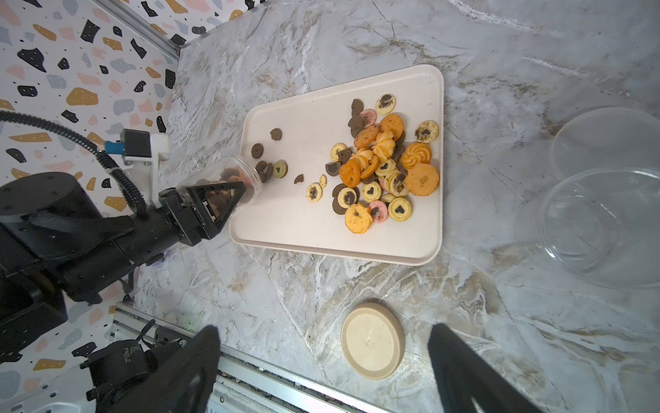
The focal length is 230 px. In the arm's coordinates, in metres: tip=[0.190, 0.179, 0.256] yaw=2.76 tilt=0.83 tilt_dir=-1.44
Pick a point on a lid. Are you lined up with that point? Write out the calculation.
Lid: pixel (373, 339)
Where the gripper would land if lowered straight down: (414, 289)
Offset right in the image ≈ -0.051 m
Offset up in the image ≈ -0.058 m
Image right, in the arm's axes = (cos(yaw), sin(yaw)) = (cos(2.76), sin(2.76)) = (-0.928, 0.372)
Image up, in the arm's axes = (-sin(yaw), cos(yaw)) = (-0.372, -0.928)
Move = offset right × image right + offset up × image up = -0.051 × (-0.928, 0.372) + (-0.058) × (-0.372, -0.928) = (0.069, 0.035) m
New position = tip + move = (0.190, 0.179) + (0.069, 0.035) = (0.259, 0.214) m
Length of the move = √(0.069² + 0.035²) = 0.077 m
Lined up (within 0.02 m)? 0.077 ≥ 0.02, so no
